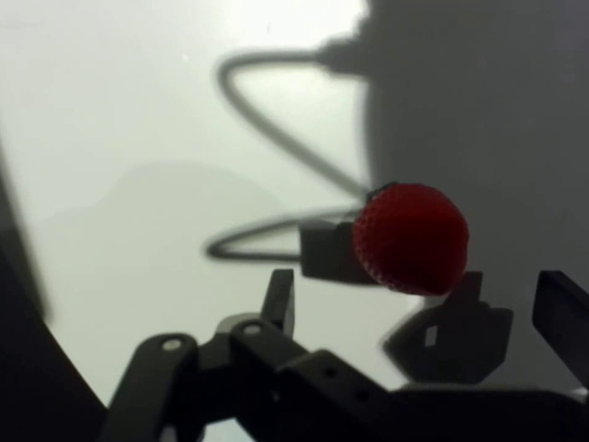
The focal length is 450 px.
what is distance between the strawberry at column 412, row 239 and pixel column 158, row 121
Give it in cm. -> 12.3
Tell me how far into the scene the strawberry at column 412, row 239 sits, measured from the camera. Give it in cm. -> 15.5
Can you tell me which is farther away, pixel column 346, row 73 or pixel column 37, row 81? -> pixel column 37, row 81
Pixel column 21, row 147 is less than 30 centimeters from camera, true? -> yes
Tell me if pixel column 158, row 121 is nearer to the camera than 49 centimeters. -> yes
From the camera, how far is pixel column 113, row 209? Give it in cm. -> 22.7
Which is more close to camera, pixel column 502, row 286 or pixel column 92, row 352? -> pixel column 502, row 286
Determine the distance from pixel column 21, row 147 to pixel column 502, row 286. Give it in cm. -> 23.4
